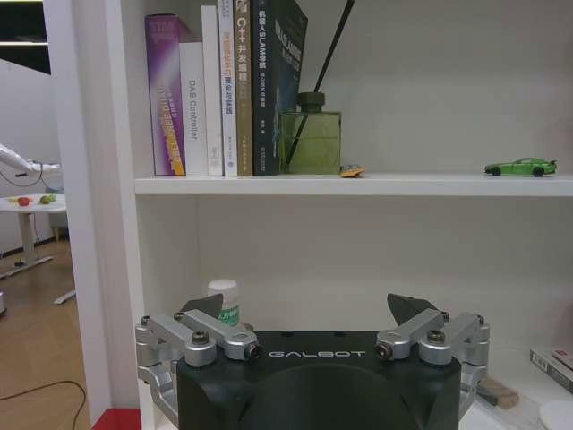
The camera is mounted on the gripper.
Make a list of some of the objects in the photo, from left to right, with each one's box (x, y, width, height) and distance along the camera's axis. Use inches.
1. purple box: [145, 14, 47, 162], 17.4 in
2. white book: [179, 42, 30, 134], 17.5 in
3. white book: [201, 5, 23, 171], 17.2 in
4. white plastic bottle: [208, 280, 32, 46], 18.4 in
5. white book: [218, 0, 20, 176], 17.6 in
6. brown book: [234, 0, 19, 176], 17.0 in
7. black book: [252, 0, 56, 176], 18.6 in
8. green glass diffuser bottle: [280, 92, 61, 83], 20.1 in
9. green toy car: [485, 158, 72, 19], 18.0 in

